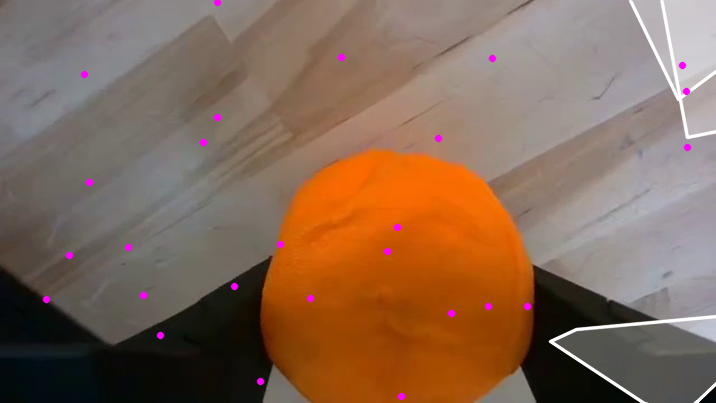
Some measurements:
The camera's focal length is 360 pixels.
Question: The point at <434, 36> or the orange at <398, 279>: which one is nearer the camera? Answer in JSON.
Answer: {"result": "orange at <398, 279>"}

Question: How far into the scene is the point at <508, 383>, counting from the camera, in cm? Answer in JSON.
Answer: {"result_cm": 17.8}

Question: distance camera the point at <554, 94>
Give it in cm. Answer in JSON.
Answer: {"result_cm": 11.2}

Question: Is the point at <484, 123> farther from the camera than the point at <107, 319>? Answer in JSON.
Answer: {"result": false}

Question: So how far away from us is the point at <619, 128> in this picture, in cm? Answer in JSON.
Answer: {"result_cm": 11.8}

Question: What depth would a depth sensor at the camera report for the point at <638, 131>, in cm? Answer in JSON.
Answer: {"result_cm": 12.0}

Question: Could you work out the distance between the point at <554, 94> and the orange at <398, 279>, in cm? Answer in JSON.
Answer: {"result_cm": 8.0}

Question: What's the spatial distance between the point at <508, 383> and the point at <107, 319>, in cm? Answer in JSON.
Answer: {"result_cm": 18.2}

